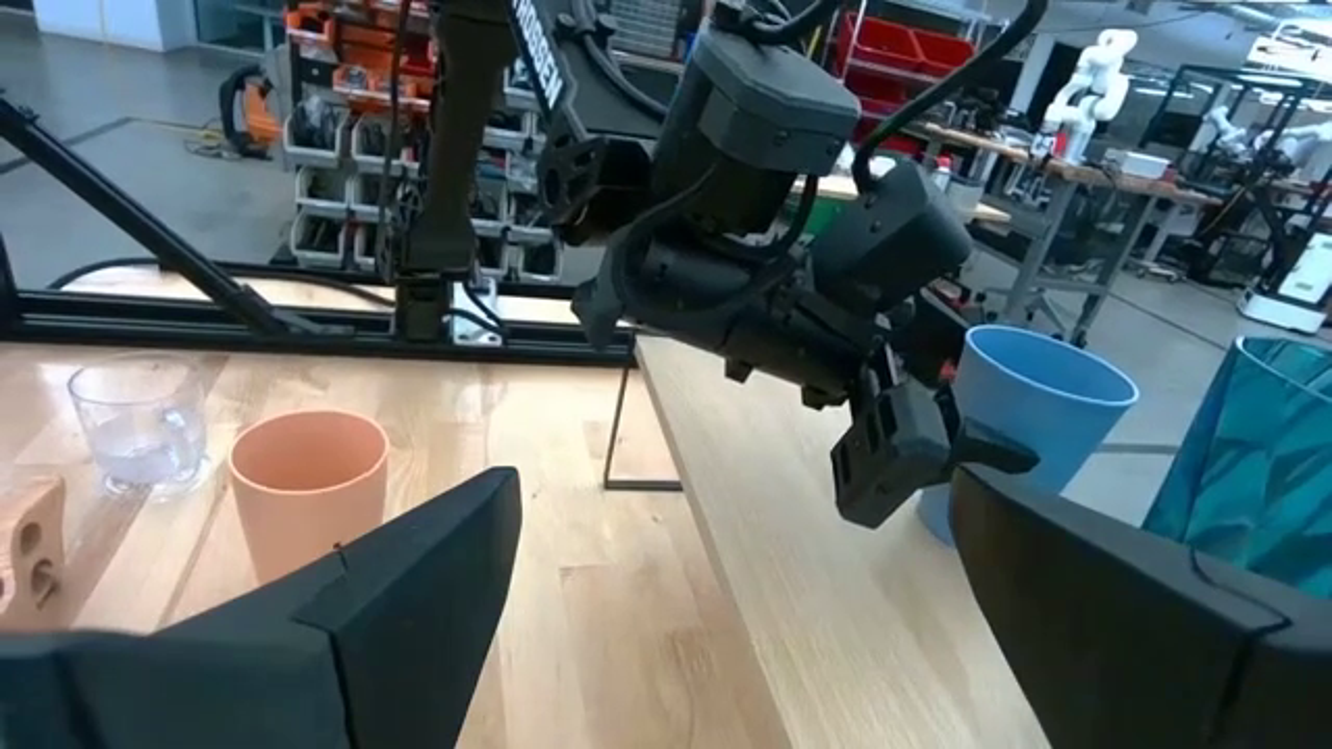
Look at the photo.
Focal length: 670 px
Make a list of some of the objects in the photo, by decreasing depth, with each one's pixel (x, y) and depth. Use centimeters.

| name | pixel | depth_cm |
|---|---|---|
| red storage bin | [877, 42] | 471.1 |
| red storage bin | [941, 55] | 470.9 |
| red storage bin | [864, 84] | 469.8 |
| wooden board | [619, 629] | 45.1 |
| clear glass cup | [140, 415] | 43.5 |
| orange plastic cup | [304, 485] | 38.6 |
| wooden block with holes | [32, 552] | 36.7 |
| wooden board | [860, 637] | 29.0 |

